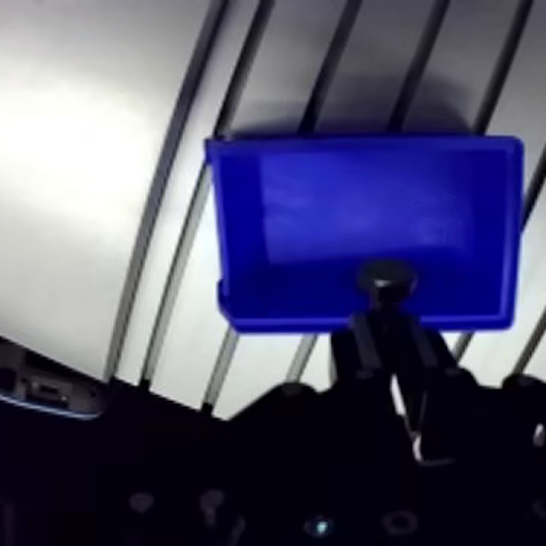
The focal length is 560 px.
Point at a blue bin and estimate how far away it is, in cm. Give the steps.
Pixel: (333, 204)
Endpoints: (219, 236), (519, 231)
Size in pixels = sqrt((519 - 219)^2 + (236 - 231)^2) = 300 px
Physical size: about 16.9 cm
Depth = focal length * physical size / size in pixels = 560 * 16.9 / 300 = 31.5 cm
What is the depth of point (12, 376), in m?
0.40
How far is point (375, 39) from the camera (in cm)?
31.3
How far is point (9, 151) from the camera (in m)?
0.34
